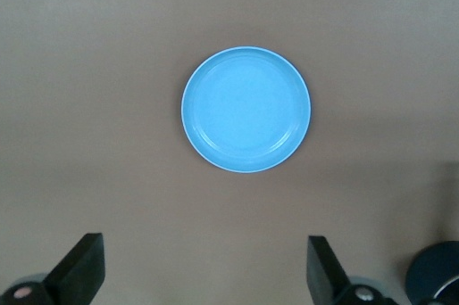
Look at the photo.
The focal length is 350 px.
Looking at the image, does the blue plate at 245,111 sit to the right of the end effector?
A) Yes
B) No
A
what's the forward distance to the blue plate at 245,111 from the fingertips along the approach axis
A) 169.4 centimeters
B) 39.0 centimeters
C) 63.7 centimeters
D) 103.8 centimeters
B
